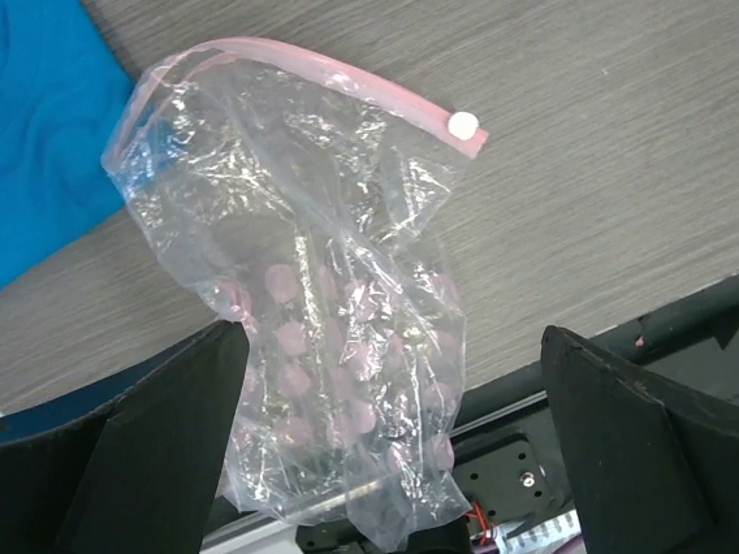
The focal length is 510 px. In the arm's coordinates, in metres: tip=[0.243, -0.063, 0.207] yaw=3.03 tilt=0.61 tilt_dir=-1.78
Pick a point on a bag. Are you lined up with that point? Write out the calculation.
Bag: at (281, 177)
Going straight down, the gripper lands at: (373, 217)
Gap right in the picture ≈ -0.058 m
Gap up in the picture ≈ 0.026 m
Picture right, in the arm's axes = (cos(yaw), sin(yaw)) = (cos(3.03), sin(3.03)) = (-0.994, 0.111)
Picture up, in the arm's axes = (-sin(yaw), cos(yaw)) = (-0.111, -0.994)
Move = gap right × picture right + gap up × picture up = -0.058 × (-0.994, 0.111) + 0.026 × (-0.111, -0.994) = (0.055, -0.032) m
New position = tip + move = (0.243, -0.063) + (0.055, -0.032) = (0.298, -0.095) m
Distance to move = √(0.055² + (-0.032)²) = 0.064 m
Lined up (within 0.02 m)? 0.064 ≥ 0.02, so no
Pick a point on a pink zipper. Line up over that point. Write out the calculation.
Pink zipper: at (337, 76)
Going straight down, the gripper lands at: (373, 217)
Gap right in the picture ≈ -0.021 m
Gap up in the picture ≈ 0.085 m
Picture right, in the arm's axes = (cos(yaw), sin(yaw)) = (cos(3.03), sin(3.03)) = (-0.994, 0.111)
Picture up, in the arm's axes = (-sin(yaw), cos(yaw)) = (-0.111, -0.994)
Move = gap right × picture right + gap up × picture up = -0.021 × (-0.994, 0.111) + 0.085 × (-0.111, -0.994) = (0.011, -0.087) m
New position = tip + move = (0.243, -0.063) + (0.011, -0.087) = (0.254, -0.150) m
Distance to move = √(0.011² + (-0.087)²) = 0.088 m
Lined up already (within 0.02 m)? 0.088 ≥ 0.02, so no
